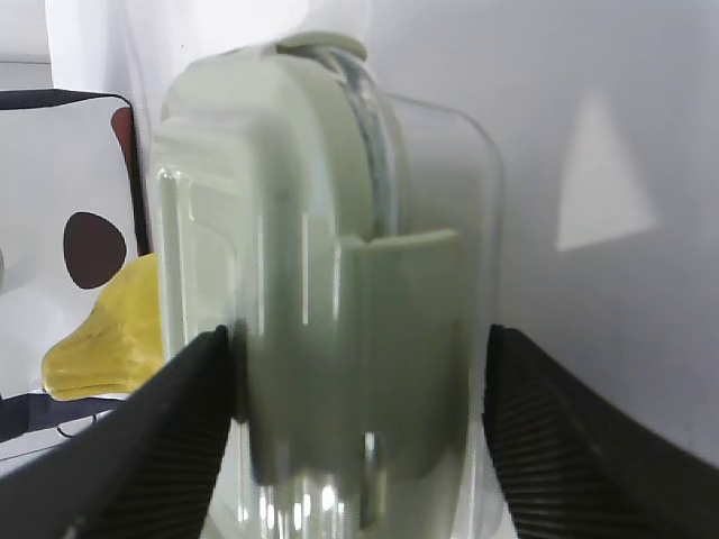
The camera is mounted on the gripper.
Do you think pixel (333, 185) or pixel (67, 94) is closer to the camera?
pixel (333, 185)
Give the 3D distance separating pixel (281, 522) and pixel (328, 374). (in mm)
36 mm
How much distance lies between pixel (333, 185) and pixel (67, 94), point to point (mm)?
404 mm
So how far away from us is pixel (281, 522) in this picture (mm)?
107 mm
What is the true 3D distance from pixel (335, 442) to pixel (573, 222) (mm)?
63 mm
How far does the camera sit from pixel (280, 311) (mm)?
97 mm
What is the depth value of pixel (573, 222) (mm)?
112 mm
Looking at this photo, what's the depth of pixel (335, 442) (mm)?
96 mm
